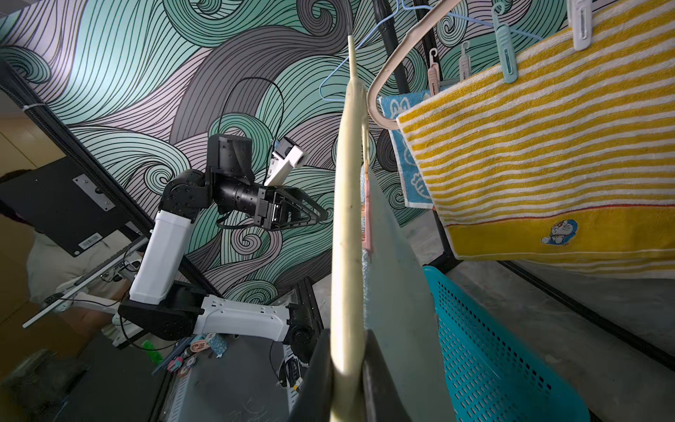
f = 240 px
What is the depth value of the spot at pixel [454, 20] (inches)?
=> 26.9 in
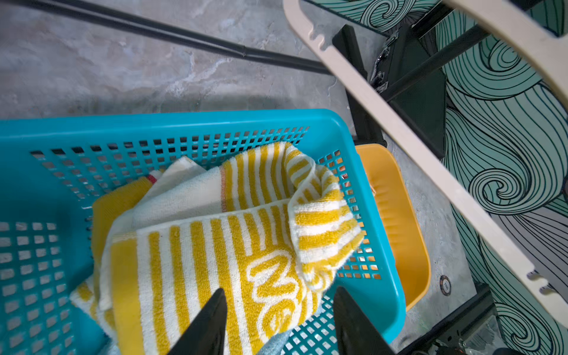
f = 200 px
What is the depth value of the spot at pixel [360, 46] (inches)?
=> 20.7 in
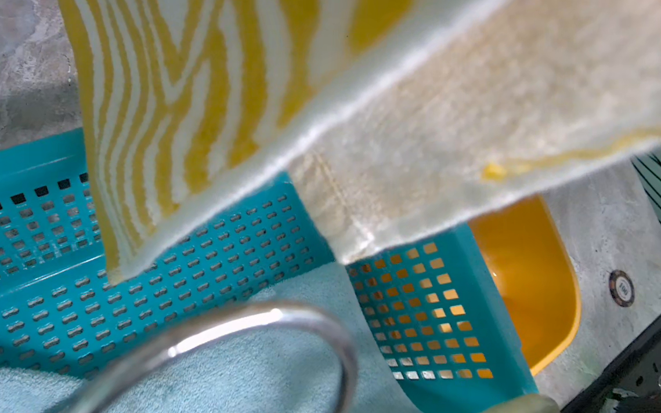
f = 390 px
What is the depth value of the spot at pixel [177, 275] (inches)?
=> 10.3 in
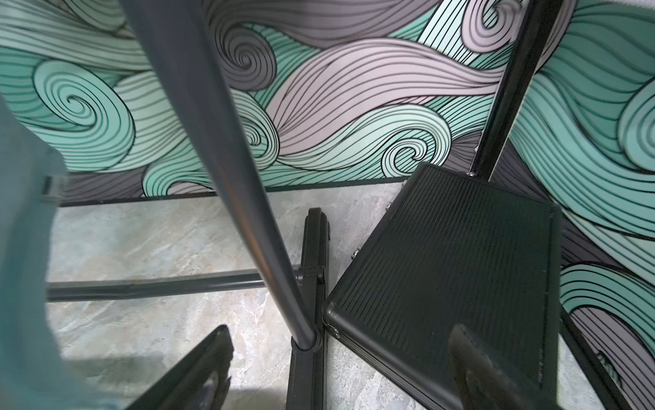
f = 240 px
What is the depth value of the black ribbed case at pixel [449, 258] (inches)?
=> 11.1 in
